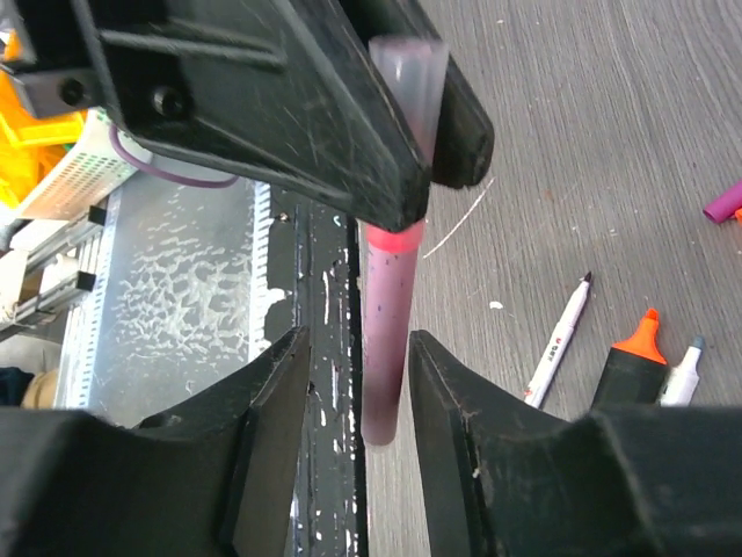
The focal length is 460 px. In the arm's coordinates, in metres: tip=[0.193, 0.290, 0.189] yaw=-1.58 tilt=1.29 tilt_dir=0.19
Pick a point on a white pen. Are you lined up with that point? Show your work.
White pen: pixel (545, 371)
Going straight down, the gripper lands at: (518, 392)
Error right in the picture ≈ 0.021 m
Error up in the picture ≈ 0.009 m
Picture right, in the arm's axes = (cos(yaw), sin(yaw)) = (cos(-1.58), sin(-1.58)) = (-0.009, -1.000)
Picture up, in the arm's axes = (-sin(yaw), cos(yaw)) = (1.000, -0.009)
Move = error right * picture right + error up * picture up = 0.021 * (-0.009, -1.000) + 0.009 * (1.000, -0.009) = (0.009, -0.021) m
Goal = tip + move = (0.193, 0.290) + (0.009, -0.021) = (0.202, 0.269) m
Length of the move = sqrt(0.009^2 + (-0.021)^2) = 0.023 m
Lined up (within 0.02 m)? 0.023 >= 0.02, so no
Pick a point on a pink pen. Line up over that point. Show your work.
Pink pen: pixel (410, 64)
Going straight down, the gripper lands at: (518, 392)
Error right in the picture ≈ 0.058 m, ignoring height (the point only appears left of the landing spot because of the viewpoint)
Error up in the picture ≈ 0.026 m
Picture right, in the arm's axes = (cos(yaw), sin(yaw)) = (cos(-1.58), sin(-1.58)) = (-0.009, -1.000)
Picture up, in the arm's axes = (-sin(yaw), cos(yaw)) = (1.000, -0.009)
Move = error right * picture right + error up * picture up = 0.058 * (-0.009, -1.000) + 0.026 * (1.000, -0.009) = (0.025, -0.058) m
Goal = tip + move = (0.193, 0.290) + (0.025, -0.058) = (0.218, 0.232) m
Length of the move = sqrt(0.025^2 + (-0.058)^2) = 0.063 m
Lined up before the move (within 0.02 m)? 0.063 >= 0.02, so no
